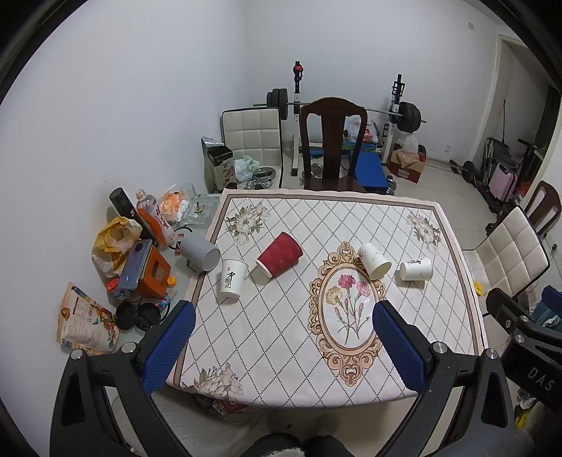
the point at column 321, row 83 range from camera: 1783 millimeters
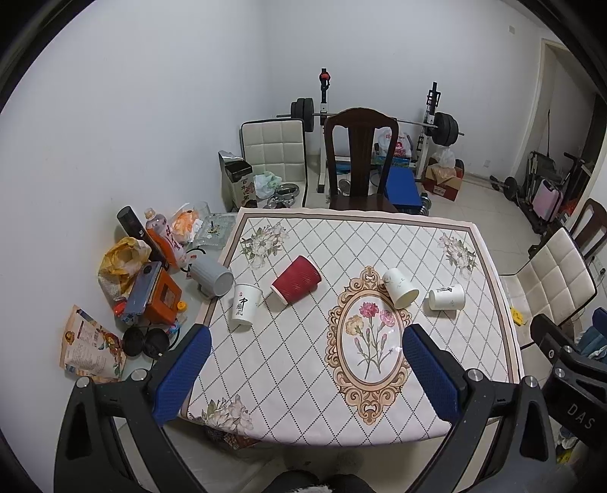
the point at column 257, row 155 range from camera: 1431 millimeters
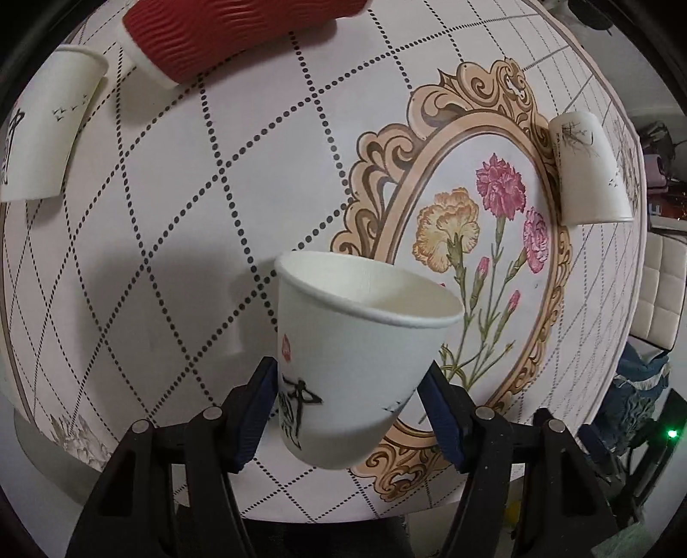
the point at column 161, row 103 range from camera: 80 millimeters
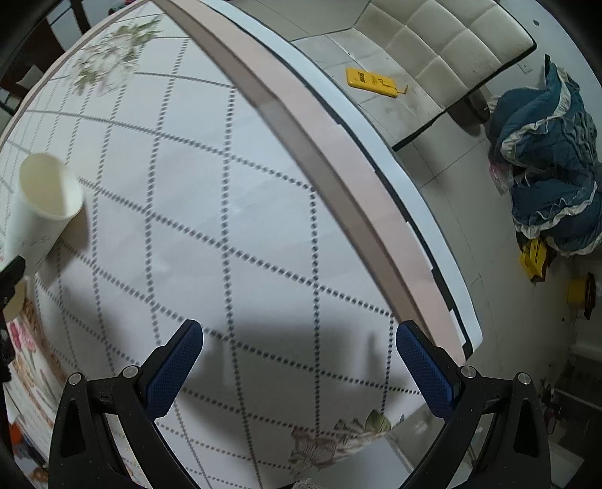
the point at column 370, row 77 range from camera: 476 millimeters
